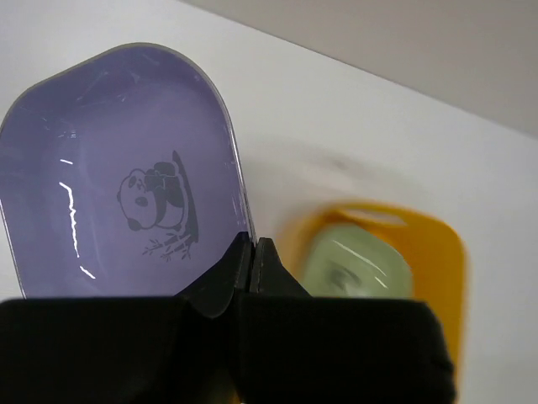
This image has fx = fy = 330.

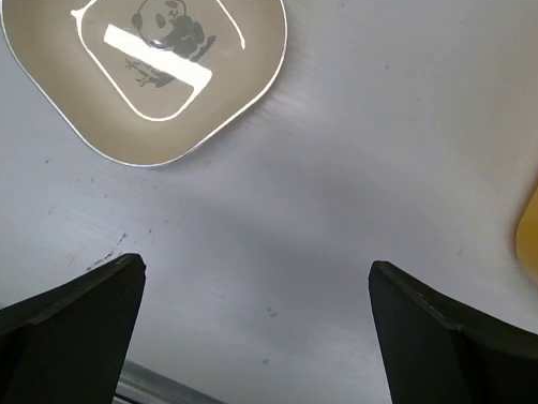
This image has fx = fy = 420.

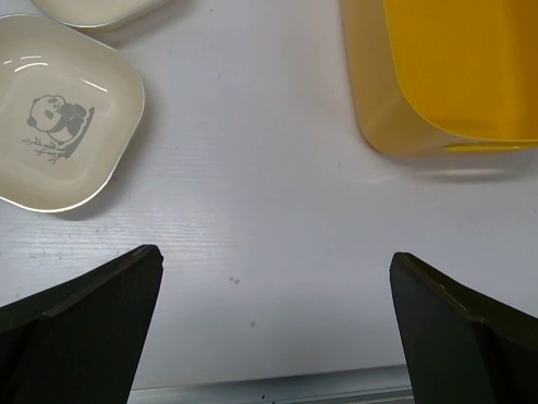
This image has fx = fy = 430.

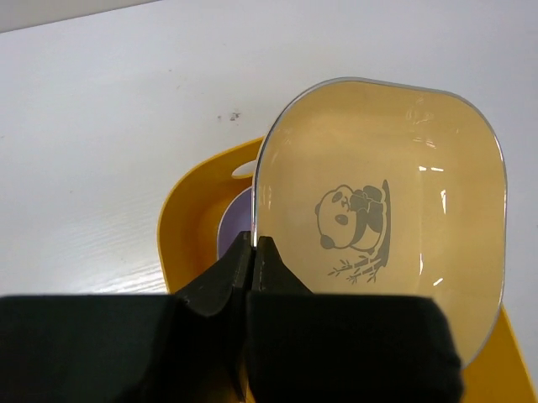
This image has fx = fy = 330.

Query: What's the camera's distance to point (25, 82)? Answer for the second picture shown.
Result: I'd estimate 28.0 cm.
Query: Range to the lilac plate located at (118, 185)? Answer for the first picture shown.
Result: Looks like 19.2 cm.
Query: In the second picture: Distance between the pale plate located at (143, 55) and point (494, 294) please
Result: About 29.6 cm apart.
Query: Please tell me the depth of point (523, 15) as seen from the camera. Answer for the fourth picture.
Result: About 38.9 cm.
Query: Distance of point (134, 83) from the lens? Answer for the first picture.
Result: Depth: 17.2 cm.
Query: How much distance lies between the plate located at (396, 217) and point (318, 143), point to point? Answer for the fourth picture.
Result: Around 6.2 cm.
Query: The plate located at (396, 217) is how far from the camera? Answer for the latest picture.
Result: 18.5 cm or so.
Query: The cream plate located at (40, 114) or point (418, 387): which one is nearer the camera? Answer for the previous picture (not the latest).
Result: Point (418, 387) is closer.
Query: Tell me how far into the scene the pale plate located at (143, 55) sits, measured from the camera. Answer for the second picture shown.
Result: 27.7 cm from the camera.
